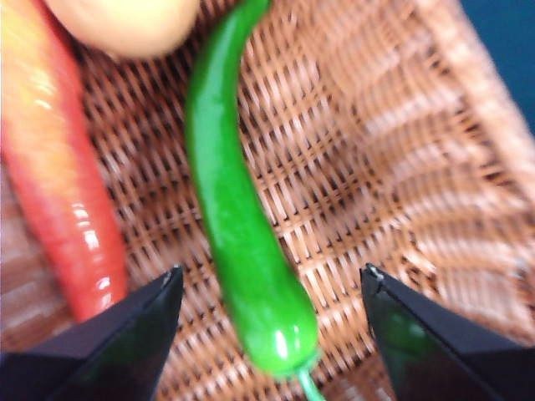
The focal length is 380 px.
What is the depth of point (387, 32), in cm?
14.4
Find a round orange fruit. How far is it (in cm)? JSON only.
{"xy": [125, 21], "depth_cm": 13.7}
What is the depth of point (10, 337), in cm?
17.3
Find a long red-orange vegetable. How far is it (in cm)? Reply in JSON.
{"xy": [63, 185], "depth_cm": 14.3}
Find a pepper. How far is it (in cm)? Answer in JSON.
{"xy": [238, 217], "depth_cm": 14.6}
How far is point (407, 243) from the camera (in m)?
0.177
